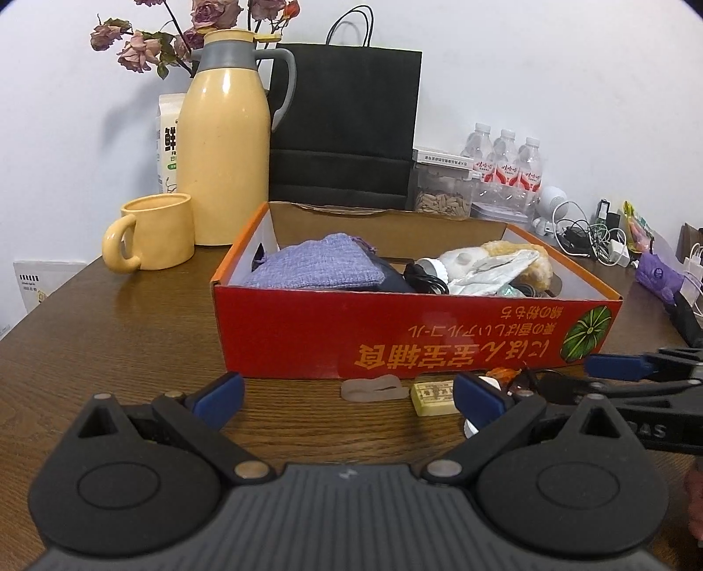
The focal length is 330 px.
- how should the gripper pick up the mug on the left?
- Grasp it by the handle or around the body and keep it upright in case there's liquid inside.
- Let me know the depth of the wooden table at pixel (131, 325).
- 25cm.
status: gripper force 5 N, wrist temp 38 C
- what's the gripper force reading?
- The gripper force is 5 N.
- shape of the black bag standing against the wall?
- Upright and rectangular
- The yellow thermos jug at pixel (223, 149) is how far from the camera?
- 37cm.
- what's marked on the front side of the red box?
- It has upside-down Japanese-style lettering in gold and a round green striped graphic.
